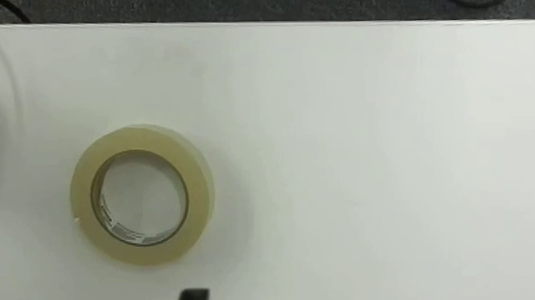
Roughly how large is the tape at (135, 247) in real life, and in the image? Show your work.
Actual size ≈ 11.9 cm
Edges: (70, 195), (213, 195)
Size in pixels = 213 − 70 = 143 px
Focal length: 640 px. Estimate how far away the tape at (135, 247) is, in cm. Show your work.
Distance = focal length × actual size / size in pixels = 640 × 11.9 / 143 = 53.3 cm
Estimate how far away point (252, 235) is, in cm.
53.9
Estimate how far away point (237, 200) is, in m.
0.531
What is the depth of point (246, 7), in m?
1.200
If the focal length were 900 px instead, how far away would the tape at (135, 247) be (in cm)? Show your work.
Distance = focal length × actual size / size in pixels = 900 × 11.9 / 143 = 74.9 cm
